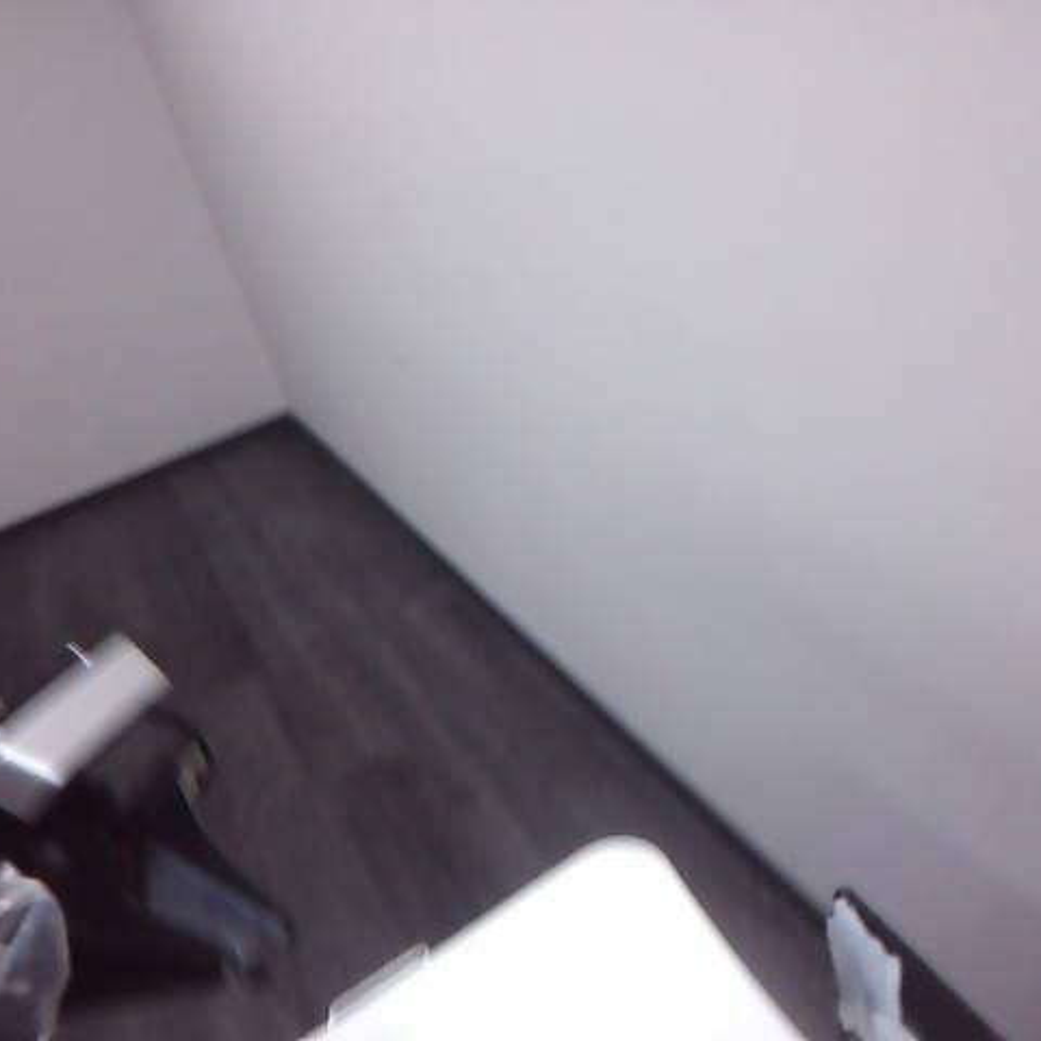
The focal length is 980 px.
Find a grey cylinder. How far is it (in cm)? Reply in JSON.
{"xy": [66, 727], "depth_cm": 32.7}
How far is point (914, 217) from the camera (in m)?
0.698
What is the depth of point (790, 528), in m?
1.022
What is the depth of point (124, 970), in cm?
37.1
